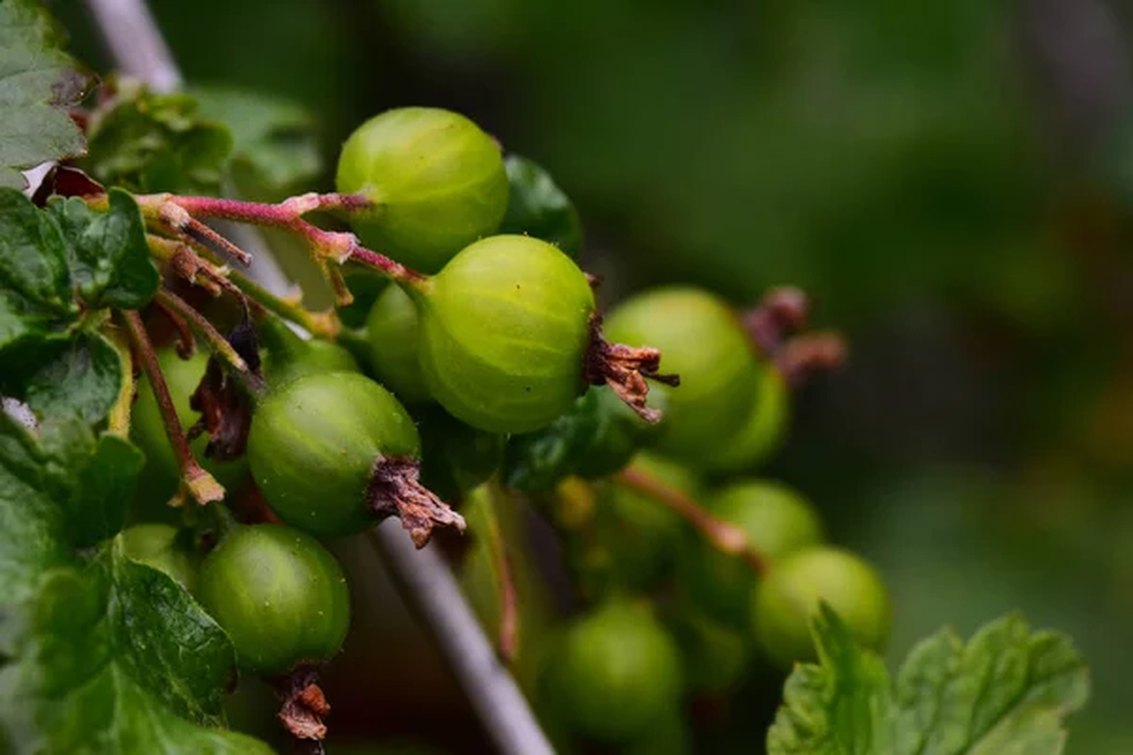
1. In the real world, how wide is the green gooseberry at column 340, row 457? (in cm) No need to be exact. Answer in a sentence.
The width across the green gooseberry at column 340, row 457 works out to 1 cm.
2. Can you estimate how far the green gooseberry at column 340, row 457 is from the berry stem at column 169, row 416? (in cm) No need to be exact. Answer in a sentence.
A string stretched from the berry stem at column 169, row 416 to the green gooseberry at column 340, row 457 would measure 1 cm.
3. Give the depth of the unripe berry at column 695, row 363 relative to the camera. (in cm) No need to be exact. Answer in a sentence.
The depth at the unripe berry at column 695, row 363 is 18 cm.
